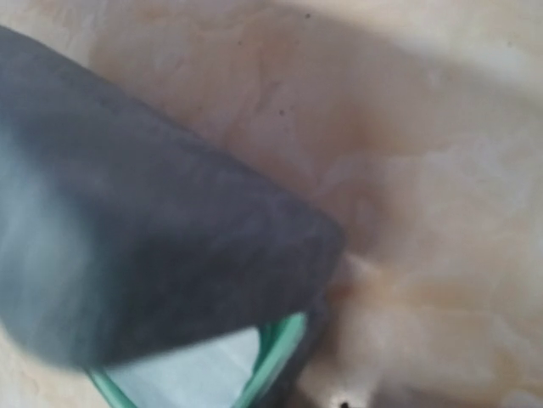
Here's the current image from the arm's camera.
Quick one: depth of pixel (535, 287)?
approx. 8.3 centimetres

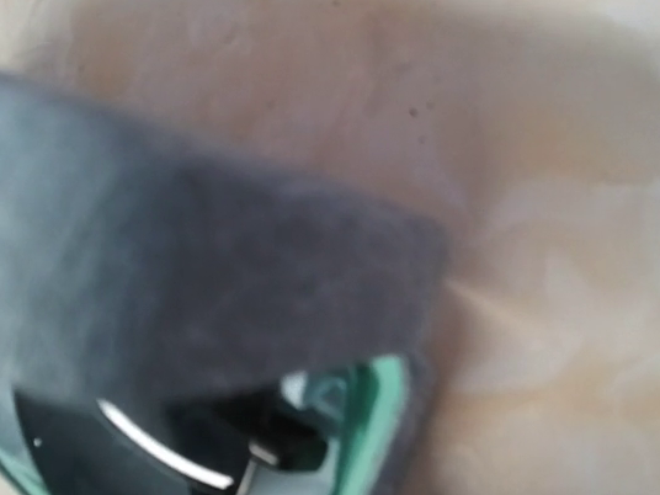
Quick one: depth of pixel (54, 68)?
approx. 16.3 centimetres

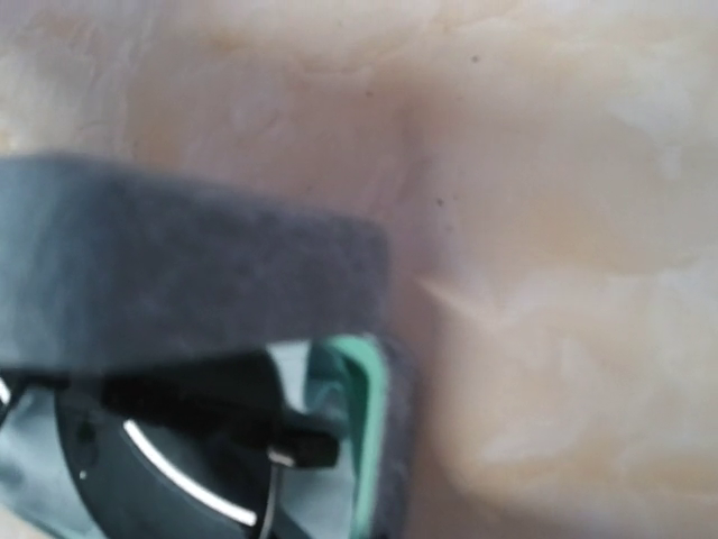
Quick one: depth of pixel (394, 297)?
approx. 11.2 centimetres

